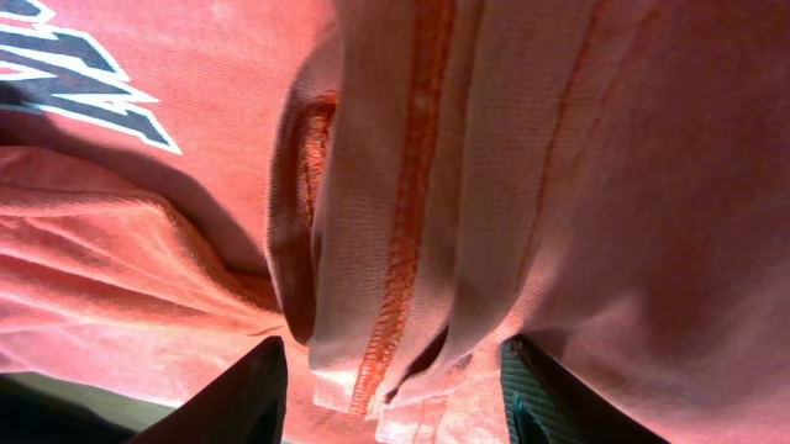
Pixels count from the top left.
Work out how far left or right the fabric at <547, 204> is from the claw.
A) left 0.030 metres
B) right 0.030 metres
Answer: B
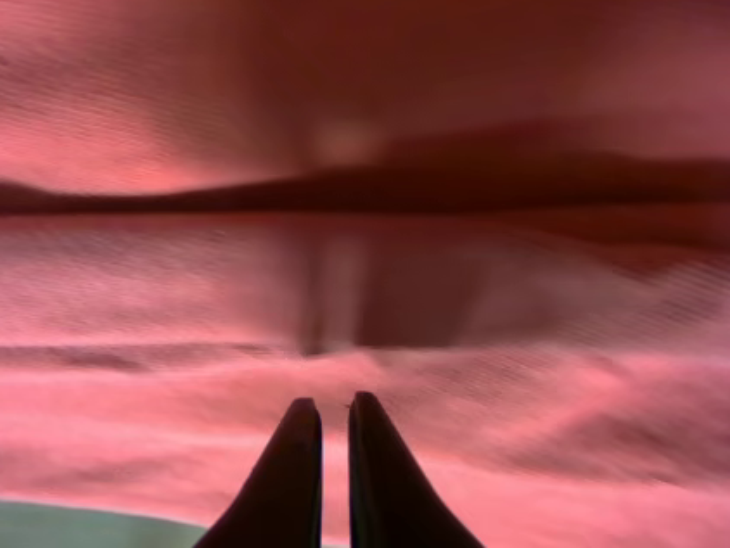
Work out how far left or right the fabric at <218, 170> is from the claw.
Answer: left 0.017 metres
